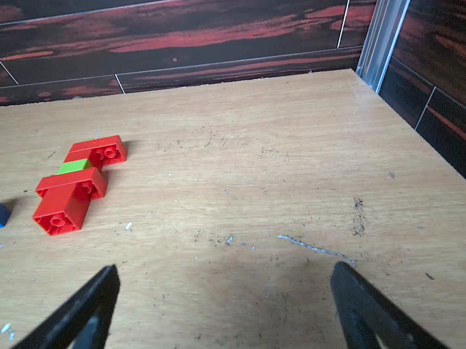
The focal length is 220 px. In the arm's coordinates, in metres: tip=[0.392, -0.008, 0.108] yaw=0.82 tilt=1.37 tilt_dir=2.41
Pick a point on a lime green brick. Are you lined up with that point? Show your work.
Lime green brick: at (80, 164)
Where the gripper would land, going straight down: (235, 343)
Error right in the picture ≈ -0.177 m
Error up in the picture ≈ 0.153 m
Picture right, in the arm's axes = (cos(yaw), sin(yaw)) = (cos(0.82), sin(0.82)) = (0.682, 0.731)
Picture up, in the arm's axes = (-sin(yaw), cos(yaw)) = (-0.731, 0.682)
Move = error right × picture right + error up × picture up = -0.177 × (0.682, 0.731) + 0.153 × (-0.731, 0.682) = (-0.233, -0.025) m
Goal = tip + move = (0.392, -0.008) + (-0.233, -0.025) = (0.159, -0.033) m
Length of the move = √((-0.233)² + (-0.025)²) = 0.234 m
Lined up (within 0.02 m)? 0.234 ≥ 0.02, so no
